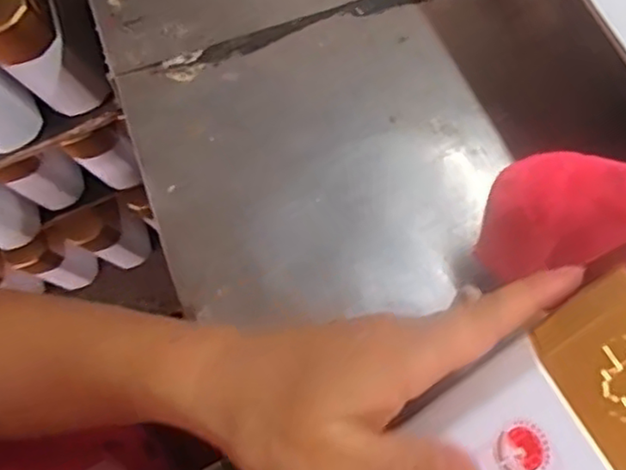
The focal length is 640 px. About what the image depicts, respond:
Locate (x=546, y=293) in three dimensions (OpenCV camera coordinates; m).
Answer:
(0.090, 0.022, 0.244)

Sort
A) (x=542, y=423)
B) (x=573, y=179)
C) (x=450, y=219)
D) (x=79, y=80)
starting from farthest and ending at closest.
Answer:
(x=79, y=80) → (x=450, y=219) → (x=573, y=179) → (x=542, y=423)

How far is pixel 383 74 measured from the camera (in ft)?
1.387

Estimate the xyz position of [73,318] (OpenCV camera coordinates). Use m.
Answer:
(-0.107, 0.035, 0.328)

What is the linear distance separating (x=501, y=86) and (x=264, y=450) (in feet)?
0.908

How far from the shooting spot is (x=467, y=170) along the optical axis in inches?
15.39

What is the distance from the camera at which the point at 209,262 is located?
0.392m

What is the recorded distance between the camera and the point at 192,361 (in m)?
0.286

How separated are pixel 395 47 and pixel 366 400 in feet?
0.879

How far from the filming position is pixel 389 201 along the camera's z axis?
38.8 centimetres

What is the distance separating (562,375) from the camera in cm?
22.3

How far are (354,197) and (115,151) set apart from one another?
1.352 ft

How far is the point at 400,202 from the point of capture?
38.7cm

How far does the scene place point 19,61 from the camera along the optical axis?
0.542 metres

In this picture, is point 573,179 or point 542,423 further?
point 573,179

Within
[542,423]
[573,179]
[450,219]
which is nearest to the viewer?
[542,423]

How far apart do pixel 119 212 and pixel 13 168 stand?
15.1 centimetres

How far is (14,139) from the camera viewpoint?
61.7cm

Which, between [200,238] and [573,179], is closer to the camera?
[573,179]

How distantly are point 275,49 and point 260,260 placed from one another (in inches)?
5.95

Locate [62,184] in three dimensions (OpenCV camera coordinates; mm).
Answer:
(-270, -62, 760)

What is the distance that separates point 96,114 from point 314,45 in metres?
0.268
